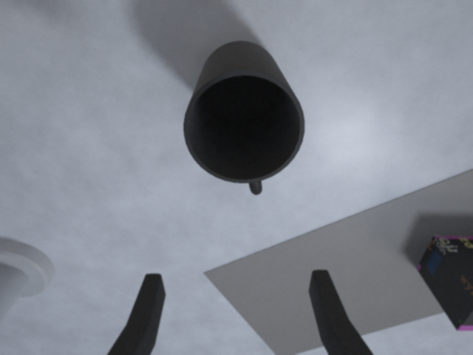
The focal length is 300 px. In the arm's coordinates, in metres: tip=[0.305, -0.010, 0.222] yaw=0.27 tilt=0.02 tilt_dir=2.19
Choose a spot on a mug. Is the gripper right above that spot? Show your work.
Mug: at (243, 116)
Going straight down, the gripper lands at: (235, 125)
Offset right in the picture ≈ 0.008 m
Offset up in the picture ≈ 0.010 m
Picture right, in the arm's axes = (cos(yaw), sin(yaw)) = (cos(0.27), sin(0.27)) = (0.964, 0.267)
Picture up, in the arm's axes = (-sin(yaw), cos(yaw)) = (-0.267, 0.964)
Move = offset right × picture right + offset up × picture up = 0.008 × (0.964, 0.267) + 0.010 × (-0.267, 0.964) = (0.005, 0.012) m
Goal = tip + move = (0.305, -0.010) + (0.005, 0.012) = (0.310, 0.002) m
Distance to move = √(0.005² + 0.012²) = 0.013 m
Lined up (within 0.02 m)? 0.013 < 0.02, so yes
